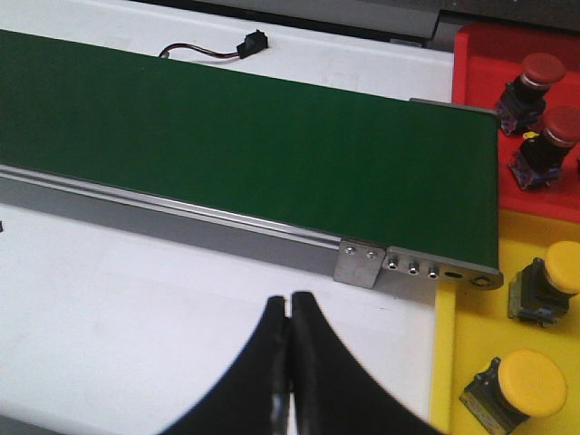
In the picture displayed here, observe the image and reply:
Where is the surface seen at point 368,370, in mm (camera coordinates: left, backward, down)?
(-61, -339, 123)

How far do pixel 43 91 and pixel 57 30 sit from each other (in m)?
0.212

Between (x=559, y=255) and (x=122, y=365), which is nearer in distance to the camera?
(x=559, y=255)

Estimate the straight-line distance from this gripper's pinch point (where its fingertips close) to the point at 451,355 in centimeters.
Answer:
24.2

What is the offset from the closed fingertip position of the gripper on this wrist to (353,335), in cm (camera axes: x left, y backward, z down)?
(-5.0, -23.6, 7.0)

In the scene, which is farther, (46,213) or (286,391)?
(46,213)

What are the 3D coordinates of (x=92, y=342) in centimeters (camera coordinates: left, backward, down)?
(15.1, -35.0, 10.5)

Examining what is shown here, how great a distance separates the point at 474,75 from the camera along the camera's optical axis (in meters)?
0.515

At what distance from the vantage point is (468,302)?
36.4 centimetres

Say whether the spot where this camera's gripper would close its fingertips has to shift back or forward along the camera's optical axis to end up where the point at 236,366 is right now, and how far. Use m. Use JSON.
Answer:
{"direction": "back", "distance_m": 0.037}

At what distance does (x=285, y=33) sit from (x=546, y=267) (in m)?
0.403

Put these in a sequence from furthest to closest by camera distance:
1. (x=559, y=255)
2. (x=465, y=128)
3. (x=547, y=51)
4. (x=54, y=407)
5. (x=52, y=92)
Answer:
1. (x=547, y=51)
2. (x=52, y=92)
3. (x=465, y=128)
4. (x=54, y=407)
5. (x=559, y=255)

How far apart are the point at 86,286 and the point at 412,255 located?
26.5 cm

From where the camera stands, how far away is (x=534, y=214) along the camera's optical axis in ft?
1.230

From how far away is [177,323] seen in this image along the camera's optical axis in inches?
14.10

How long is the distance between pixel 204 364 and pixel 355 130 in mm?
222

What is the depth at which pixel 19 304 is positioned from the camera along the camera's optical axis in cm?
36.8

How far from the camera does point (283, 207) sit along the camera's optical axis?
0.334 m

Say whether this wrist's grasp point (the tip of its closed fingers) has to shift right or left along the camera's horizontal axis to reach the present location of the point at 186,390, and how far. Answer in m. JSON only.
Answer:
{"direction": "left", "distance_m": 0.077}

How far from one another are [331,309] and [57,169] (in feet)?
0.801

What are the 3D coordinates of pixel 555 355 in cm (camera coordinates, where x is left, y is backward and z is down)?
(-20.4, -34.1, 11.3)

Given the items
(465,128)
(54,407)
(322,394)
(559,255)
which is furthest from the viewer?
(465,128)

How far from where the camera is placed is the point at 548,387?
0.847 ft

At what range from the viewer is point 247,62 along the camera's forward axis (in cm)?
53.2

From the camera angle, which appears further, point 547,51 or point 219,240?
point 547,51

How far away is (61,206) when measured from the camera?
16.54 inches

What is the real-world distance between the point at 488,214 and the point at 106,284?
12.18 inches
